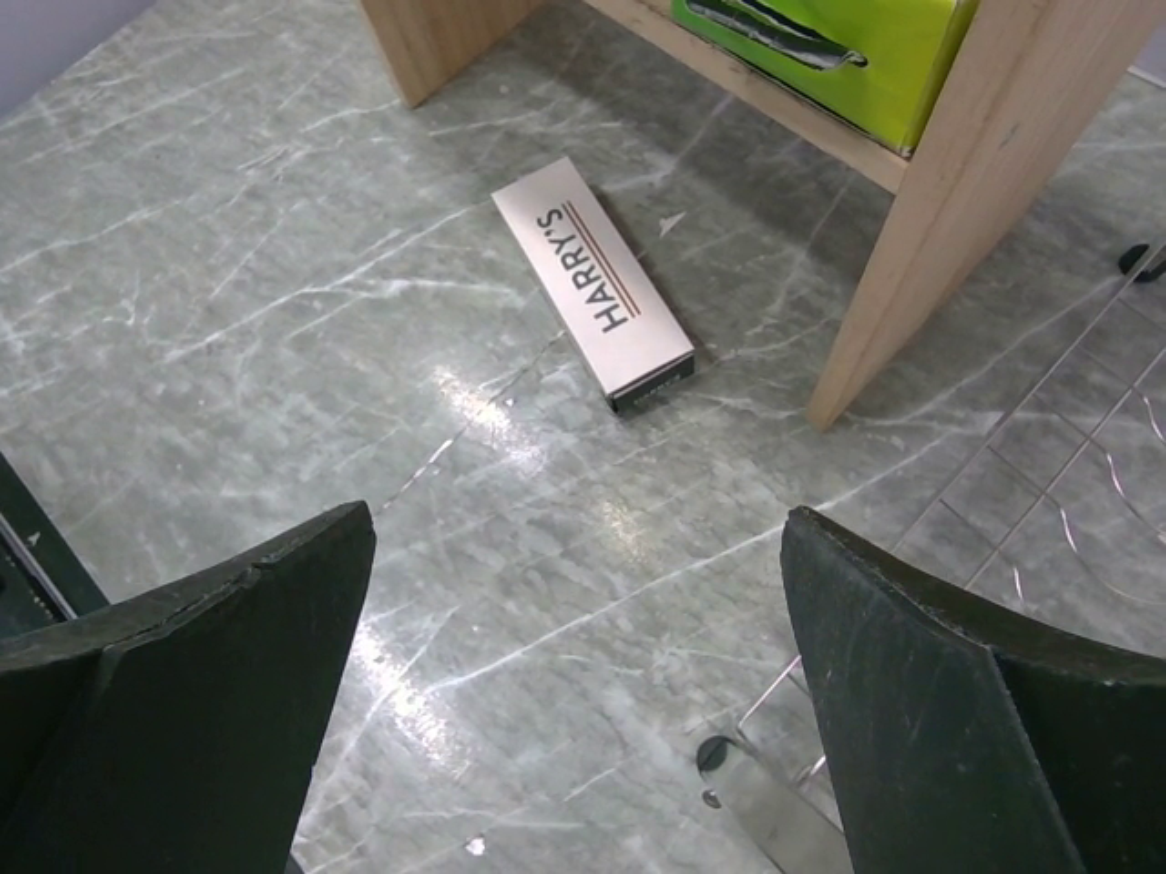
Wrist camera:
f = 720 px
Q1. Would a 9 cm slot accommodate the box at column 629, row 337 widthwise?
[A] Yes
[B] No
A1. A

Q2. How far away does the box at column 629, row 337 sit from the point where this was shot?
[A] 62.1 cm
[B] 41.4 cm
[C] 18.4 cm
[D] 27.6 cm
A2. B

